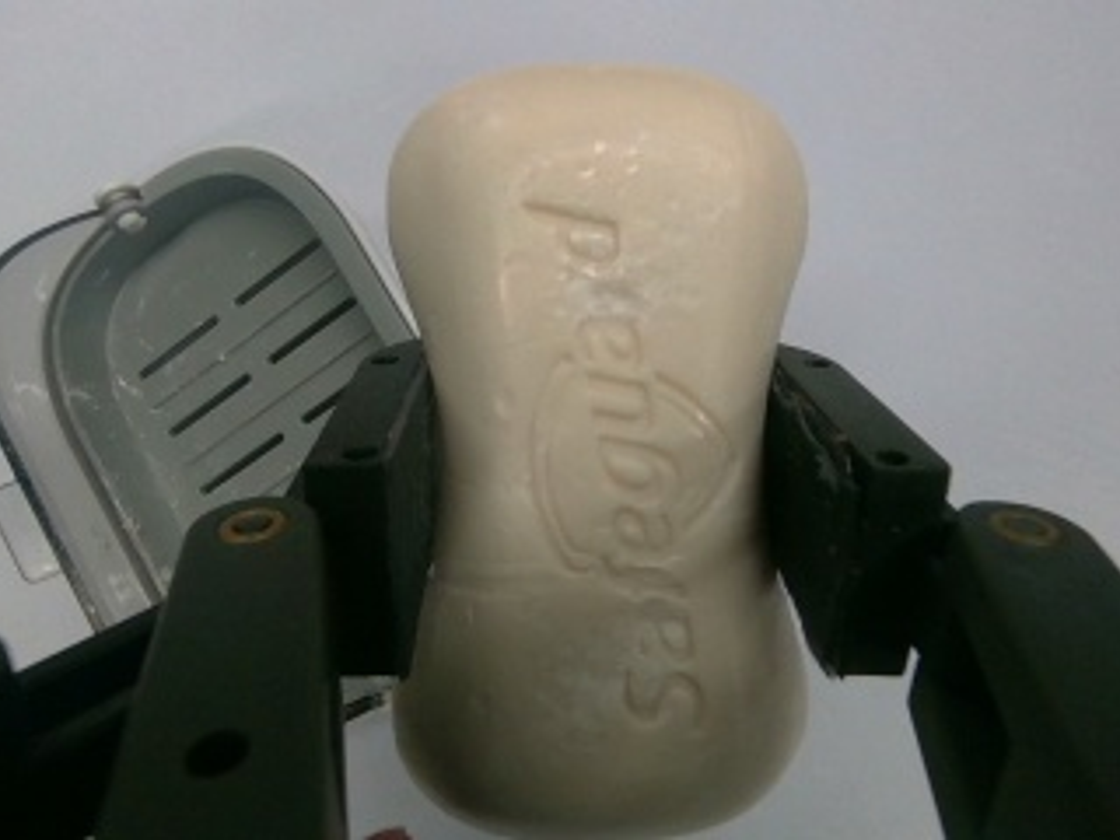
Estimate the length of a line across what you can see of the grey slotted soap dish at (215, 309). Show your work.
True size ≈ 8.2 cm
Edges: (18, 465), (366, 256)
Apparent size = √((366 − 18)² + (465 − 256)²) = 406 px
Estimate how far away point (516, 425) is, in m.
0.076
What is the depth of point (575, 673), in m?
0.075
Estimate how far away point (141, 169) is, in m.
0.214
